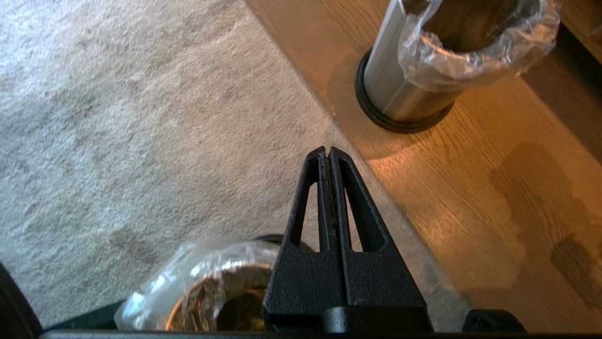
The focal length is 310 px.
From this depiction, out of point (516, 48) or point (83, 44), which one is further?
point (83, 44)

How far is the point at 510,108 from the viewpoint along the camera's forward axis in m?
0.717

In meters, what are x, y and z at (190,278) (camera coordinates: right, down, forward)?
(-0.127, 0.123, 0.356)

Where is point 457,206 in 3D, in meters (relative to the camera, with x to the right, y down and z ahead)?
(0.356, 0.075, 0.686)

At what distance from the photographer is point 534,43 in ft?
1.313

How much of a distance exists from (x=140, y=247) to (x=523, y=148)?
0.903 m

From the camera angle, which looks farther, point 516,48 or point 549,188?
point 549,188

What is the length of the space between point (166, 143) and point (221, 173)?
0.151 metres

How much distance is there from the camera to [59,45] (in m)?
0.757

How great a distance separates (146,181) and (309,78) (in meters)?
0.452

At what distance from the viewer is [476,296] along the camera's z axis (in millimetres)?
653

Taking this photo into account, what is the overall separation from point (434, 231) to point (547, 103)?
1.358 feet

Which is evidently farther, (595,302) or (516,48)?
(595,302)

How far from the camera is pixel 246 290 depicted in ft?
1.235

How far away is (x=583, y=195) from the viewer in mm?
682

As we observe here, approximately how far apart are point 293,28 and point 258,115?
23.9 centimetres

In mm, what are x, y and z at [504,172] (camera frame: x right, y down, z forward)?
(471, -2, 694)

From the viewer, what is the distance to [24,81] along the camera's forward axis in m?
0.747

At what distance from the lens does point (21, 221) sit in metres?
0.700

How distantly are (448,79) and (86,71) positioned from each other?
80.9 cm

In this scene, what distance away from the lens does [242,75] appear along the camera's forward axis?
0.739m
